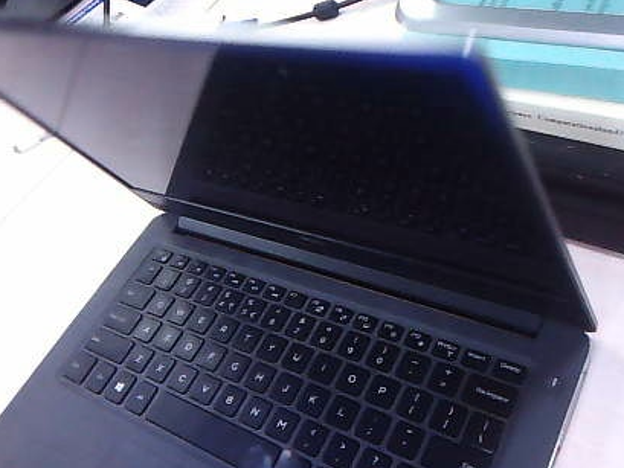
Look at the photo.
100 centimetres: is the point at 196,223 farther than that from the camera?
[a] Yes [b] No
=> b
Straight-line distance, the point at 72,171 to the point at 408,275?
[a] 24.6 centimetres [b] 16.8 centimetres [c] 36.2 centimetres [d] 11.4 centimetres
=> c
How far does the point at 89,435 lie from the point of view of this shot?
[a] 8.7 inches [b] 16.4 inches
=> b
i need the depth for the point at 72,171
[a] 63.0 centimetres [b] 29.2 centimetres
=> a
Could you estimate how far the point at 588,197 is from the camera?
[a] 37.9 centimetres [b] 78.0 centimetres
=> a
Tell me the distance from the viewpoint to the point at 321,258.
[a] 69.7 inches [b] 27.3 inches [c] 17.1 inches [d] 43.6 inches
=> c
